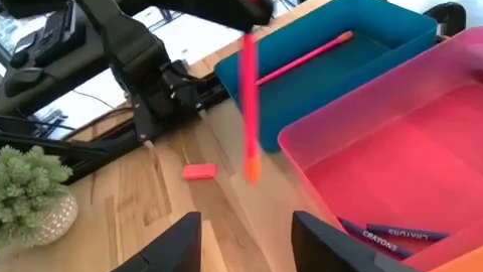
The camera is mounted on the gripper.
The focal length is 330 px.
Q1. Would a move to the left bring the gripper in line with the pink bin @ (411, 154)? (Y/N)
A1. N

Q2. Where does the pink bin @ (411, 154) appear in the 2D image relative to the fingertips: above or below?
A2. Above

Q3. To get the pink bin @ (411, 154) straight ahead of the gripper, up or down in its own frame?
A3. Down

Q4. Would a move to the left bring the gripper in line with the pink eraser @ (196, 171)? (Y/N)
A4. Y

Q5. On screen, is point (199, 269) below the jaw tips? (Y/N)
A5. Y

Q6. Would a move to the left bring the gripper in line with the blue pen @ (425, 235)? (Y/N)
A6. N

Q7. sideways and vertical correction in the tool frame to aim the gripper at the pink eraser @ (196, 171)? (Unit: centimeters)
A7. Left by 4.4 cm / down by 11.4 cm

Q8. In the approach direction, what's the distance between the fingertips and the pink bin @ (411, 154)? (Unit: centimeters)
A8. Roughly 24.5 cm

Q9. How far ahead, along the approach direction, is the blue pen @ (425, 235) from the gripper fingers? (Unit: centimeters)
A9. Roughly 15.9 cm

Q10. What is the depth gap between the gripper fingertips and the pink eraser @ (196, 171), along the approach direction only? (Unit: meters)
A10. Roughly 0.344 m

